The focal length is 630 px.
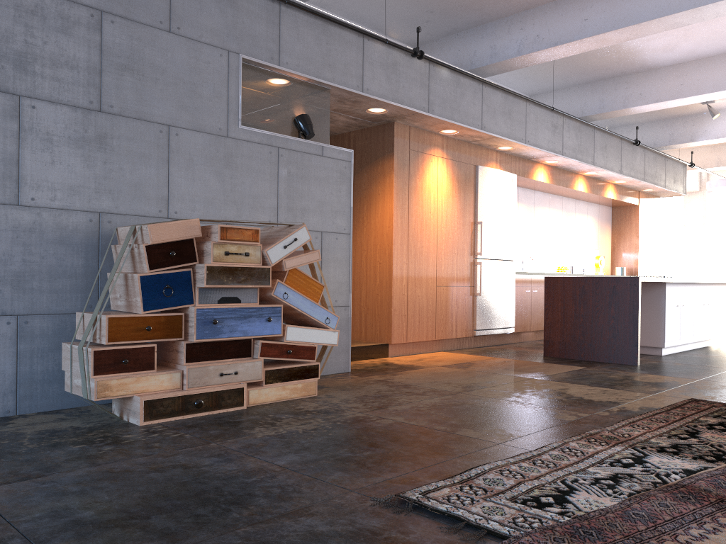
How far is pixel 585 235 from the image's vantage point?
38.9 feet

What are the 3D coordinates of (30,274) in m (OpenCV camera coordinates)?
(-2.31, -0.07, 4.03)

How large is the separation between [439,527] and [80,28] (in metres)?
3.98

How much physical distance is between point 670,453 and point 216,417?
8.68ft

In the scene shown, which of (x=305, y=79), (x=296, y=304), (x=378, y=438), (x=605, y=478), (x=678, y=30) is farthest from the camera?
(x=678, y=30)

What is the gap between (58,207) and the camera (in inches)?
163

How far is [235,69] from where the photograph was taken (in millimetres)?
5109

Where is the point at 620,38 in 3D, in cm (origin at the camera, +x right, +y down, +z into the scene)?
(243, -260, 661)

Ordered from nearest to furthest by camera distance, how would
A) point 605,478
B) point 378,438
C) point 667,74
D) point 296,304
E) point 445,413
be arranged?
point 605,478
point 378,438
point 445,413
point 296,304
point 667,74

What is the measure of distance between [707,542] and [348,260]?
4.36m

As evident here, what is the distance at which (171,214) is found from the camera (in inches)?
186

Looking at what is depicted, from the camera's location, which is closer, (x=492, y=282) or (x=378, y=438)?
(x=378, y=438)

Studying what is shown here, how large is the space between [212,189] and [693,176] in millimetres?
14644

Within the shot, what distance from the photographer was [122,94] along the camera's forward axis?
444cm

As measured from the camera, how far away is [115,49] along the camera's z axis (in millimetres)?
4404

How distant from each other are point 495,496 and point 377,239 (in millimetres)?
5076

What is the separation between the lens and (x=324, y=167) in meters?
5.80

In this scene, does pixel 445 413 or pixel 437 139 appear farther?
pixel 437 139

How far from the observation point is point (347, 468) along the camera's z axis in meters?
2.93

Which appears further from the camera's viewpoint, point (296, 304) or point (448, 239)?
point (448, 239)

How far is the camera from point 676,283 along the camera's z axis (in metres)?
7.91

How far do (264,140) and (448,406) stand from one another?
2703 millimetres

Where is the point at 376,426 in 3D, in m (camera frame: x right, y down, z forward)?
(-0.08, 0.85, 3.79)
